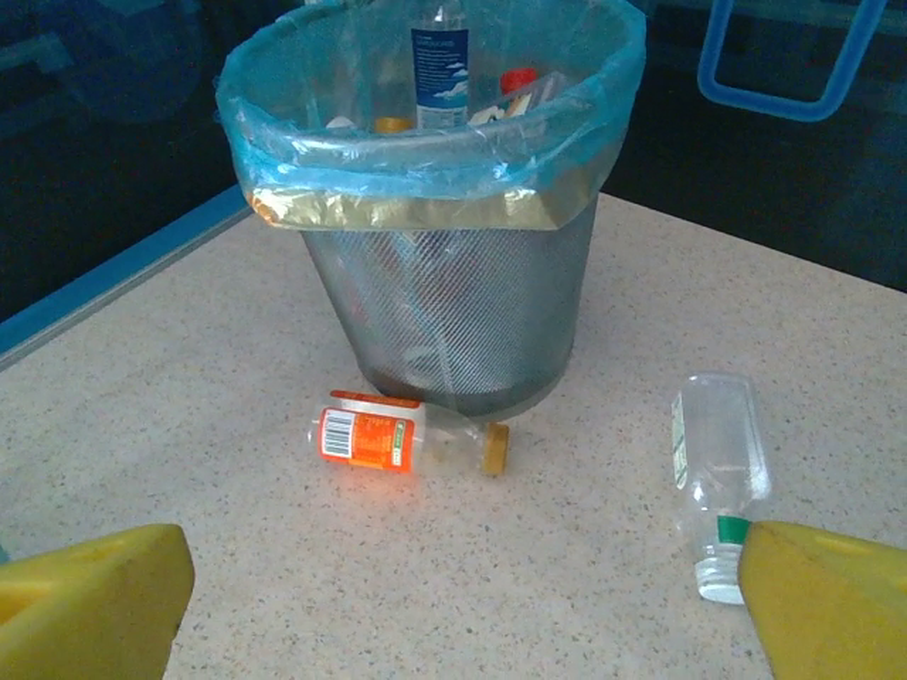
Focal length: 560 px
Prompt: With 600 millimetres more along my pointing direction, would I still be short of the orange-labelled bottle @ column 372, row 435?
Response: no

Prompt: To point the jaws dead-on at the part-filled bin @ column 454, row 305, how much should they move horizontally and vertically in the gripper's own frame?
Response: left by 4 millimetres, then down by 68 millimetres

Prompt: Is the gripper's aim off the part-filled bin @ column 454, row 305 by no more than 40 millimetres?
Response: no

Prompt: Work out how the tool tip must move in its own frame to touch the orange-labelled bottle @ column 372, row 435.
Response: left by 67 millimetres, then down by 180 millimetres, then forward by 286 millimetres

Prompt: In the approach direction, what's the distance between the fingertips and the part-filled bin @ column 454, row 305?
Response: 277 millimetres

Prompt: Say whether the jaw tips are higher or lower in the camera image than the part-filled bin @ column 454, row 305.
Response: lower

